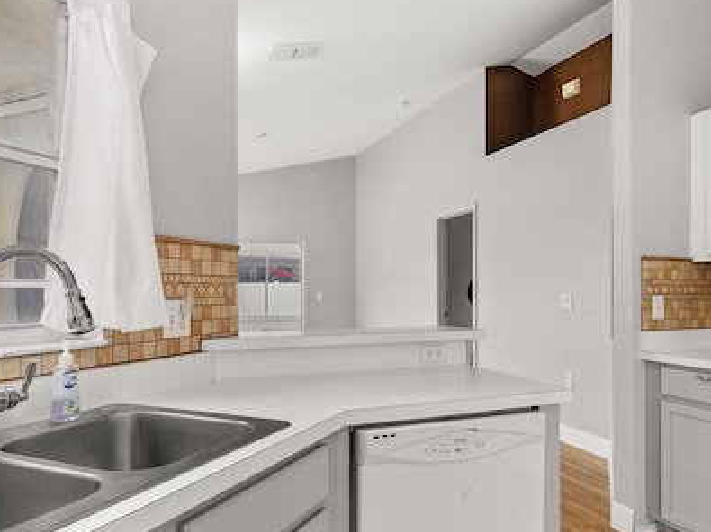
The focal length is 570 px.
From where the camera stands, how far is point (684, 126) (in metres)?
2.80

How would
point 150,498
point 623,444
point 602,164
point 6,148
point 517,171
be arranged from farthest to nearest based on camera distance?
point 517,171, point 602,164, point 623,444, point 6,148, point 150,498

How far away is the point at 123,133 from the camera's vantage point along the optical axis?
1558 mm

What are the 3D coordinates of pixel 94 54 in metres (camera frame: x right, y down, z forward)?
(-0.66, -0.54, 1.54)

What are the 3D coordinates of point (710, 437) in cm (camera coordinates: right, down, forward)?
(150, 73, 231)

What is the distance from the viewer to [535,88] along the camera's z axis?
5.31 m

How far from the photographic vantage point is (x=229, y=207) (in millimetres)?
2086

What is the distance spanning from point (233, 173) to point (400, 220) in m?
5.46

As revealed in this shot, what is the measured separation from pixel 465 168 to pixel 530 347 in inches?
82.2

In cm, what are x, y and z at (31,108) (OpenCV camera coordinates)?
(-86, -42, 160)

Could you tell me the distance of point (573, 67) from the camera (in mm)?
4485

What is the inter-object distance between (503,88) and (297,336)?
4.17 m

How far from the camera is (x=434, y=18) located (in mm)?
4025

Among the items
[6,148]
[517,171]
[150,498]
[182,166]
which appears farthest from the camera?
[517,171]

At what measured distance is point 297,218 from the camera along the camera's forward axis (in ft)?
28.1

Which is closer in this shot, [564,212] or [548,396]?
[548,396]

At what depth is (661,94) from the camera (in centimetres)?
274

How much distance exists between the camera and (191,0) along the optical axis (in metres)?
1.98

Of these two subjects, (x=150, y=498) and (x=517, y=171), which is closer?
(x=150, y=498)

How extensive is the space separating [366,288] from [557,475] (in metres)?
6.82

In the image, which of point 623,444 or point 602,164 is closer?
point 623,444

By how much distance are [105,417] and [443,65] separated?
14.8 feet

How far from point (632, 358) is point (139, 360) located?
2.15 meters
